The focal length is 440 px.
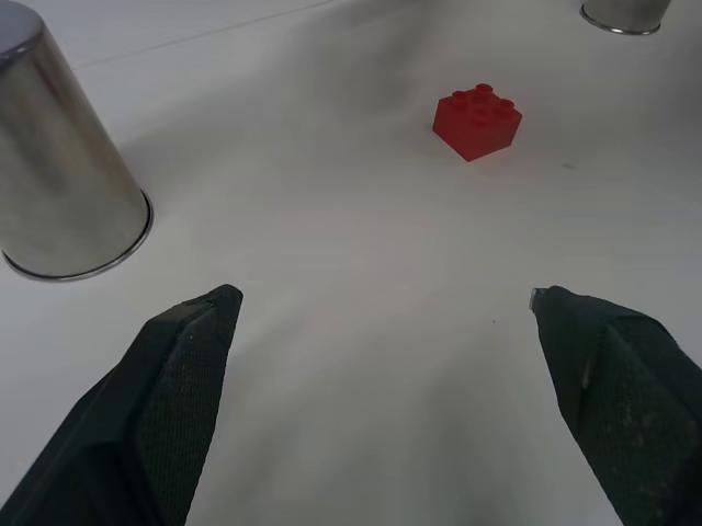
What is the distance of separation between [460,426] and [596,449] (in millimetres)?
57

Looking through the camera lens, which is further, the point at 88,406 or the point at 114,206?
the point at 114,206

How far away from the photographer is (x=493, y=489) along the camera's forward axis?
0.113m

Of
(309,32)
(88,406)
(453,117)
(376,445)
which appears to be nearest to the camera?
(88,406)

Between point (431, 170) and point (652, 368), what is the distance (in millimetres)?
166

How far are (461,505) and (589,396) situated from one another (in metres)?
0.059

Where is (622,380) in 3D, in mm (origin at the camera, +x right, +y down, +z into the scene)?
(43, 19, 68)

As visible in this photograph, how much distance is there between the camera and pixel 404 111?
0.245 meters

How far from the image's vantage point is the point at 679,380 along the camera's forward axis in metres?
0.061

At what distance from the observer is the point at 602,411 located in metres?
0.073

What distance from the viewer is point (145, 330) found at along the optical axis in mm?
73

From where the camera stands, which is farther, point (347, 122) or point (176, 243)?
point (347, 122)

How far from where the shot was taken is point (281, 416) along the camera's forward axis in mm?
130

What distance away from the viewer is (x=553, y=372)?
9.1cm

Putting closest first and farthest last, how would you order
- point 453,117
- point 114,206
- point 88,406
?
point 88,406 → point 114,206 → point 453,117

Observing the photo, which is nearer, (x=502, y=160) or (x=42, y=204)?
(x=42, y=204)

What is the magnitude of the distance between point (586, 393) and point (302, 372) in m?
0.089

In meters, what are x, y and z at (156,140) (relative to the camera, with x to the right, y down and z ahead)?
(-0.101, -0.064, 0.222)

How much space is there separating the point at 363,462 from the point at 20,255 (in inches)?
5.91

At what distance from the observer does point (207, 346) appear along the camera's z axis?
0.081m

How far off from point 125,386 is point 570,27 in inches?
14.71

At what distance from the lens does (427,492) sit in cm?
12.2

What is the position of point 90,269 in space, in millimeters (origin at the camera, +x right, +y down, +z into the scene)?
(-105, 2, 173)
